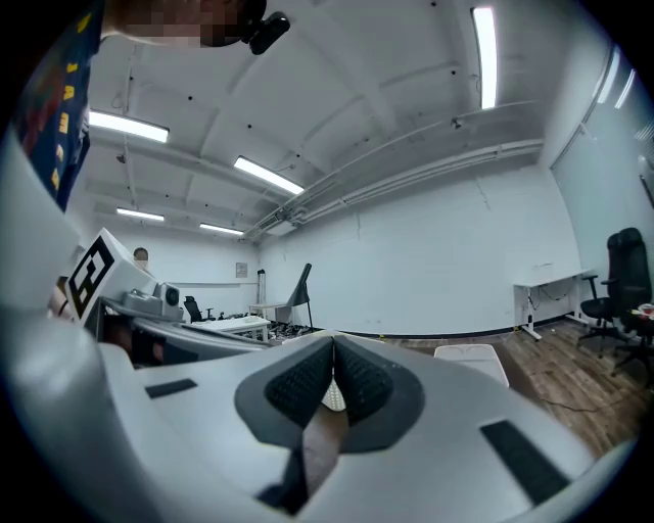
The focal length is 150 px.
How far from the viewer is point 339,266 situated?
3476 mm

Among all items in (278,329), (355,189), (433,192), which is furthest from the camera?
(278,329)

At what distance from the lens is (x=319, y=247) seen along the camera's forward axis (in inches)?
154.04

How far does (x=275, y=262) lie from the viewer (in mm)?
5024

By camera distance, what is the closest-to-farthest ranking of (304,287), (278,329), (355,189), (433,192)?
1. (304,287)
2. (433,192)
3. (355,189)
4. (278,329)

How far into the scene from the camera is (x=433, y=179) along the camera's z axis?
2.410 meters

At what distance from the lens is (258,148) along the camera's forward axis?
227.3 centimetres

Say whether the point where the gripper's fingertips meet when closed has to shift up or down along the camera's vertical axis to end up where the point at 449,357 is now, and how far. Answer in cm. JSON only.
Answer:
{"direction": "down", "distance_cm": 26.7}

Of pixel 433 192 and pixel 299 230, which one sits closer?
pixel 433 192

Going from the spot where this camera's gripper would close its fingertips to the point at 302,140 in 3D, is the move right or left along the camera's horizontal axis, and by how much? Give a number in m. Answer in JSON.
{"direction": "left", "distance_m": 0.549}

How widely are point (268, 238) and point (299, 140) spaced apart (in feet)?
12.823

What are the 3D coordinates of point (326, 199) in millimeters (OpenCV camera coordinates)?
(-183, -1485, 3637)

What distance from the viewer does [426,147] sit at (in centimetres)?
224.2

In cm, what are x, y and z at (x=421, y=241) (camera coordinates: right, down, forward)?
(153.9, -32.5, 249.0)

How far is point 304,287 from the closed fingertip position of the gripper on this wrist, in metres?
0.834

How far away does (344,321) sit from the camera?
324.9 centimetres

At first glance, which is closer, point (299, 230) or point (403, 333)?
point (403, 333)

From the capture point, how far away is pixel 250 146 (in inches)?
86.33

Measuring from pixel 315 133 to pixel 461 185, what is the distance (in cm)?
272.1

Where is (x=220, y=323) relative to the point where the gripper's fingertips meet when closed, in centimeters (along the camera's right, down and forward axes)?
(-135.7, 70.8, 142.0)

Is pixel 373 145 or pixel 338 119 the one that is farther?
pixel 373 145

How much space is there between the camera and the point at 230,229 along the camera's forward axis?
12.141ft

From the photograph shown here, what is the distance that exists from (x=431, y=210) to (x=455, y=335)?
7.117ft

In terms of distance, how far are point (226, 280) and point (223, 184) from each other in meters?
3.115

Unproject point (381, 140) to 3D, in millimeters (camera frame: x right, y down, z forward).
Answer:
(913, -2294, 2448)

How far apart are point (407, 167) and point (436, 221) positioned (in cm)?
119.3

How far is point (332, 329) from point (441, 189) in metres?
3.689
